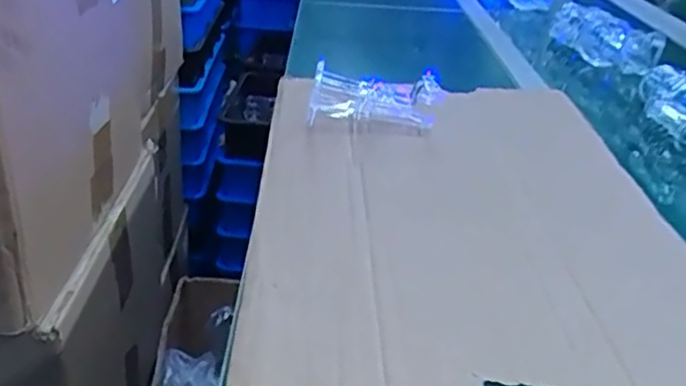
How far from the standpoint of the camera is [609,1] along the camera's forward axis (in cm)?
146.1

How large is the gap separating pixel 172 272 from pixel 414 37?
59.6 cm

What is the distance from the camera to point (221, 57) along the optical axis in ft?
5.52

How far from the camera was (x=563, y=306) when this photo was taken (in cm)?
68.1

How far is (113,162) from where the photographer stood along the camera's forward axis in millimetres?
752

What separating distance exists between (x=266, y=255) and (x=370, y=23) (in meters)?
0.74

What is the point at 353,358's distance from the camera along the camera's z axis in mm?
388

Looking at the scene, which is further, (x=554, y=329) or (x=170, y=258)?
(x=170, y=258)

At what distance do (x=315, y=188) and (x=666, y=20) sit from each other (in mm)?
1060

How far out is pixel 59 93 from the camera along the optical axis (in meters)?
0.58

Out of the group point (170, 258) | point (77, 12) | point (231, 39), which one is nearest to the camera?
point (77, 12)

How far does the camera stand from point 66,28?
0.58 metres

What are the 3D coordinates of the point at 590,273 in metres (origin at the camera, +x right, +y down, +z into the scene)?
(0.239, 0.078, 0.645)

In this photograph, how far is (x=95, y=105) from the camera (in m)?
0.67

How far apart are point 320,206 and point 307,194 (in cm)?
2.4

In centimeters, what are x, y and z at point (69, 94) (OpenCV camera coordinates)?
(-24.8, -8.9, 60.3)

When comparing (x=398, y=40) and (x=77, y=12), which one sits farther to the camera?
(x=398, y=40)

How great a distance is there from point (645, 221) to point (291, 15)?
1242 mm

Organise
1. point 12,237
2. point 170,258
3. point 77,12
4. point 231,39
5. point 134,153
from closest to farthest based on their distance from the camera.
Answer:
point 12,237
point 77,12
point 134,153
point 170,258
point 231,39

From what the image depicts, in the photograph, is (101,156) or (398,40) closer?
(101,156)

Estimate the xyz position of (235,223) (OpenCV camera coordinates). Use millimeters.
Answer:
(-204, 58, 1253)

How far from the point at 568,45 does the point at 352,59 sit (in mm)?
351

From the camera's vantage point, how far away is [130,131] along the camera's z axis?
81.9 centimetres
